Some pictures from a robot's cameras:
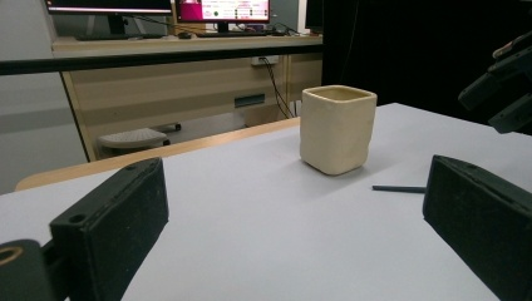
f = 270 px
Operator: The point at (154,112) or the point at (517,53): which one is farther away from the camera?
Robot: The point at (154,112).
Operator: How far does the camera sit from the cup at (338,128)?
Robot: 341 millimetres.
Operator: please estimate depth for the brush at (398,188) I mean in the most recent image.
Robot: 343 millimetres.
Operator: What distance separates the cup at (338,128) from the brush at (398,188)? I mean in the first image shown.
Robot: 108 millimetres.
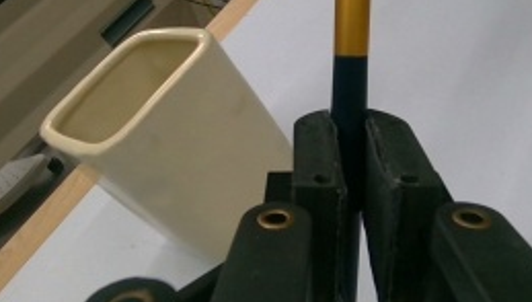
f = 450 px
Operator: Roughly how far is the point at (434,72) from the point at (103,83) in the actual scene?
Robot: 197 millimetres.
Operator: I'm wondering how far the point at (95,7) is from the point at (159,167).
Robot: 1357 millimetres.
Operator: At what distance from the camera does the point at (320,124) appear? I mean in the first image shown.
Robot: 354 millimetres.
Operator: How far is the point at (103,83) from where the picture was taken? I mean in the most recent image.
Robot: 249 millimetres.
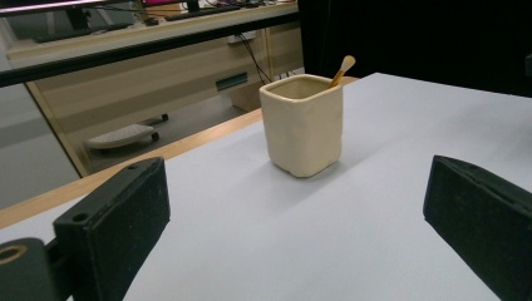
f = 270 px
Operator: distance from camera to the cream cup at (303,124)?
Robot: 298 millimetres.
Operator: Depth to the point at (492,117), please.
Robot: 420 millimetres.
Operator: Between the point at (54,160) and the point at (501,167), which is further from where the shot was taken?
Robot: The point at (54,160).
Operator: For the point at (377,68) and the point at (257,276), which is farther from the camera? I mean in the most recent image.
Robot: The point at (377,68).
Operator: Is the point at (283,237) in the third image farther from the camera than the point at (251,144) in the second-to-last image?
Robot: Yep.
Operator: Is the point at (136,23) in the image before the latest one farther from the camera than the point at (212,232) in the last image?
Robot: Yep.
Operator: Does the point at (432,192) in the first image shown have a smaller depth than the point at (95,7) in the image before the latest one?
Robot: Yep.
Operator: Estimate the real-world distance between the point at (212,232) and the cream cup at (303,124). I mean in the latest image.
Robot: 150 millimetres.
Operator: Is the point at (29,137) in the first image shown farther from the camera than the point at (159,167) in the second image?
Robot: Yep.
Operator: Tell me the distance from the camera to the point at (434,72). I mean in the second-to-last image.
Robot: 273 millimetres.
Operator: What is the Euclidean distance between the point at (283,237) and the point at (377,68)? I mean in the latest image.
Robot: 1430 millimetres.
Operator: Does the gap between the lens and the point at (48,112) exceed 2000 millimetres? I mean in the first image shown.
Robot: Nope.
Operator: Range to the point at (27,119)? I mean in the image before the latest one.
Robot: 1346 millimetres.
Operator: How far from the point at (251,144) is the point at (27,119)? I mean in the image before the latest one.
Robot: 1309 millimetres.
